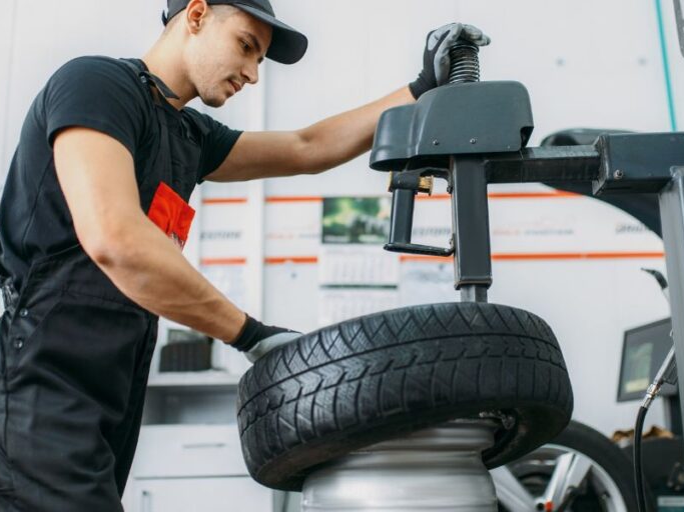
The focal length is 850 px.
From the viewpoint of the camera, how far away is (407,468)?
998 mm

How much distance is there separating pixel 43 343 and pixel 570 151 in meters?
0.75

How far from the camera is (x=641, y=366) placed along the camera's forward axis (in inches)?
122

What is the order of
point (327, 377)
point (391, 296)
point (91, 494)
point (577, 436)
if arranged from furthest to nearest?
1. point (391, 296)
2. point (577, 436)
3. point (91, 494)
4. point (327, 377)

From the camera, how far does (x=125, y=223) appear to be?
103cm

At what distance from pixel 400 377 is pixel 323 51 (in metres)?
3.10

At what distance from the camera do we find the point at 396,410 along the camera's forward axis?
0.90 metres

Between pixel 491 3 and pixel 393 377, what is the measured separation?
3268 mm

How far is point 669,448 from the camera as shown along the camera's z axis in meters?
2.58

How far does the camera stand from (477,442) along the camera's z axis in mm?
1026

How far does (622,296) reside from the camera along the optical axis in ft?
11.5

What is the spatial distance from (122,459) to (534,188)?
274cm

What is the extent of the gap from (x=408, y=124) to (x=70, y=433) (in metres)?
0.61

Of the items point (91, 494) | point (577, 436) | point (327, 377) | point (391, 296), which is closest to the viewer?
point (327, 377)

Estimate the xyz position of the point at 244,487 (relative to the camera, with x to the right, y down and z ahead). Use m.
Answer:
(-0.33, 0.79, 2.89)

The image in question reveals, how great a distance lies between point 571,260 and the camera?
3.57 m

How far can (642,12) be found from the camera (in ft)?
12.5

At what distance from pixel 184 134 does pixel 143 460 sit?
1.85 metres

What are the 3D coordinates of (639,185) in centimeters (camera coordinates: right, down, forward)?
(39, -9, 112)

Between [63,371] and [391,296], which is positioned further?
[391,296]

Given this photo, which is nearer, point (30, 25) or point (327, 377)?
point (327, 377)

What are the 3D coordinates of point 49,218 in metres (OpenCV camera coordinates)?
(-0.40, -0.05, 1.17)

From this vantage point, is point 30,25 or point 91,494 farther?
point 30,25
